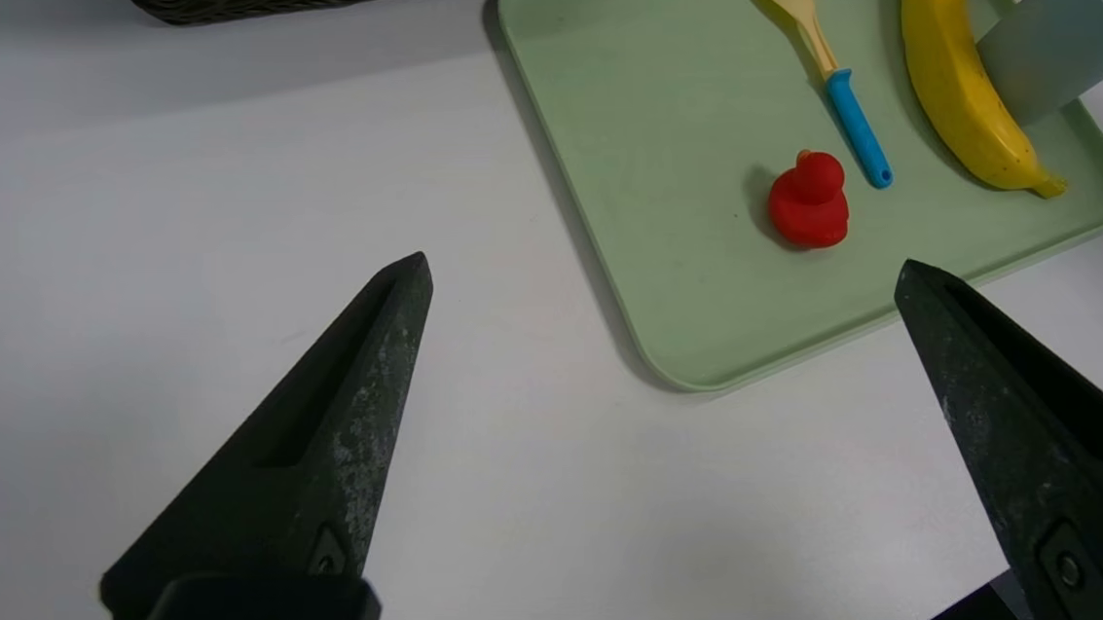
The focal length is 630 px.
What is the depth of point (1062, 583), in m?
0.079
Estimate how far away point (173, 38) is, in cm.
31.8
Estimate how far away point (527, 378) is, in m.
0.301
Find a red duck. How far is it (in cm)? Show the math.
Location: (806, 193)
Endpoints: (808, 151), (808, 247)
Apparent size = 247 − 151 = 96 px
True size ≈ 5.2 cm
Depth = focal length × true size / apparent size = 630 × 5.2 / 96 = 34.1 cm
